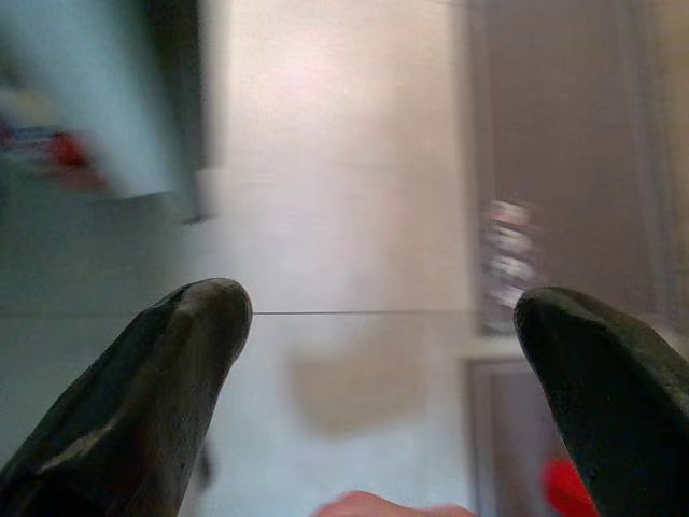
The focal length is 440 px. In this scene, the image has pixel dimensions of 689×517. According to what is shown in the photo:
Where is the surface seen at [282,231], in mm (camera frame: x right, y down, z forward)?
(-97, -34, 687)

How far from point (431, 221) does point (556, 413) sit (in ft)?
2.305

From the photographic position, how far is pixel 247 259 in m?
0.656

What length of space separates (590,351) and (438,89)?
840 mm

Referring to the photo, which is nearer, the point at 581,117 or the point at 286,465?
the point at 286,465

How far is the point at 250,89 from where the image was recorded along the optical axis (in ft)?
2.336

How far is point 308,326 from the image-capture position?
64.7cm

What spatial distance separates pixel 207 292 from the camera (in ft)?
0.283

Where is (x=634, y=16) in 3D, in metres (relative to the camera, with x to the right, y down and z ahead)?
(0.640, -0.519, 0.956)

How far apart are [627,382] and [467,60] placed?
2.950 ft

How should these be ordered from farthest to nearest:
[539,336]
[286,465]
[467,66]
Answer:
[467,66] > [286,465] > [539,336]

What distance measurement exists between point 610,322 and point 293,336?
0.585m

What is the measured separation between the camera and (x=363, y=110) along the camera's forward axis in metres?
0.794

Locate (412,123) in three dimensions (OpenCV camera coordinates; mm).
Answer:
(130, -243, 820)

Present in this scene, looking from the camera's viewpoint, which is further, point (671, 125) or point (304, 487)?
point (671, 125)

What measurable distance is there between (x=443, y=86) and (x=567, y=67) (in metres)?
0.280

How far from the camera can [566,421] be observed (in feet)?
0.276

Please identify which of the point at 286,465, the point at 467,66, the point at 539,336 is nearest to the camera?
the point at 539,336

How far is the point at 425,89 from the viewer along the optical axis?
0.832 meters

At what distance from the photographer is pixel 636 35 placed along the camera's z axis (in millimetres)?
949

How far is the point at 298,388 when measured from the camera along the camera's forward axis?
0.629 metres

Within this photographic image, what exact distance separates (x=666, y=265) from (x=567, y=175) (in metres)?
0.283

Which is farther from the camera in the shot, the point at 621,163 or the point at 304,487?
the point at 621,163
